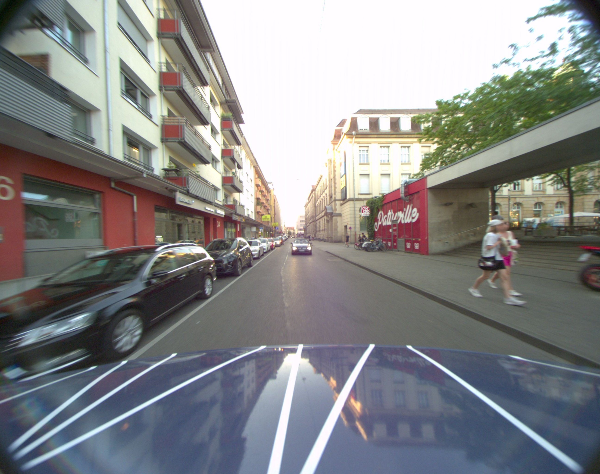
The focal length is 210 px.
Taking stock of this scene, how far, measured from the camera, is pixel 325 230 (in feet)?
178

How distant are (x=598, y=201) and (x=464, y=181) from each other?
144 ft

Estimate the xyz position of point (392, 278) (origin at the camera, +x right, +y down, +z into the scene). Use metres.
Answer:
(3.35, 1.44, 7.75)

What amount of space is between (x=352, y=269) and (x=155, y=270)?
8.03m

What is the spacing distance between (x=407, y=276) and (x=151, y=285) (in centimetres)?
794

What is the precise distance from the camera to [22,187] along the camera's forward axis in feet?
19.0

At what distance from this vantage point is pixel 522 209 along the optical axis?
114 feet

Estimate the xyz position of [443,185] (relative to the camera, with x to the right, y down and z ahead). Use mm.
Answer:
(8037, -3037, 11868)

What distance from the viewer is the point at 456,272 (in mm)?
8295

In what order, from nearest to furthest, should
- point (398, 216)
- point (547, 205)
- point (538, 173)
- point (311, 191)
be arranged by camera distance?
point (538, 173) < point (398, 216) < point (547, 205) < point (311, 191)

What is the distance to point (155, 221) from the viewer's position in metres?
11.1

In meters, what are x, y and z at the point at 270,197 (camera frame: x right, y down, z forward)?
(-9.87, -13.53, 68.77)

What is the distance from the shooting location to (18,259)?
17.7 ft

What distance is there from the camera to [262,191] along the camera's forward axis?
1976 inches

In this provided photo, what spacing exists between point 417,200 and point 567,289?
9767mm

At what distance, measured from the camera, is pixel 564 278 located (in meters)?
6.62

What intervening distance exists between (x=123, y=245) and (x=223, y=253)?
411 cm

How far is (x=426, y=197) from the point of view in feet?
43.2

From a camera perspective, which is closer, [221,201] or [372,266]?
[372,266]

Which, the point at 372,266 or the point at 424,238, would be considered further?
the point at 424,238

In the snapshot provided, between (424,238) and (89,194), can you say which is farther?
(424,238)

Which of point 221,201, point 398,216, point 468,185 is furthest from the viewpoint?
point 221,201

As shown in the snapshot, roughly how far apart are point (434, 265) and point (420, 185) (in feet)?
20.4
